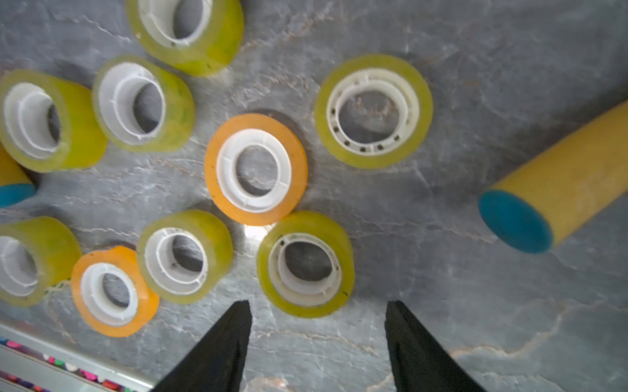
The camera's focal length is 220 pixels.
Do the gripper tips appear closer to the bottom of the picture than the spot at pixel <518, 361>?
no
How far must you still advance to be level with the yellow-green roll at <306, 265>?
0.031 m
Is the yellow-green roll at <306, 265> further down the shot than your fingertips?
no
